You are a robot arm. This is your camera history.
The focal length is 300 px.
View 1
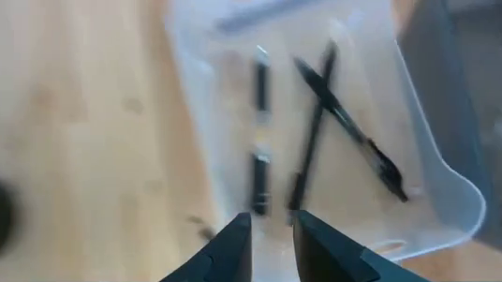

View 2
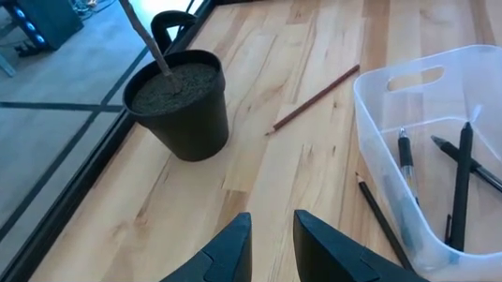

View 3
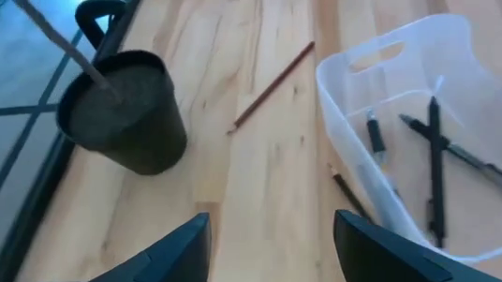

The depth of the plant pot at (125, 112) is 30.1 centimetres.
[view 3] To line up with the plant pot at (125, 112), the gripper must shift left.
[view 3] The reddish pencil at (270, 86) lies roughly 31.0 centimetres from the fingertips.
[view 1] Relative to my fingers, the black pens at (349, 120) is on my right.
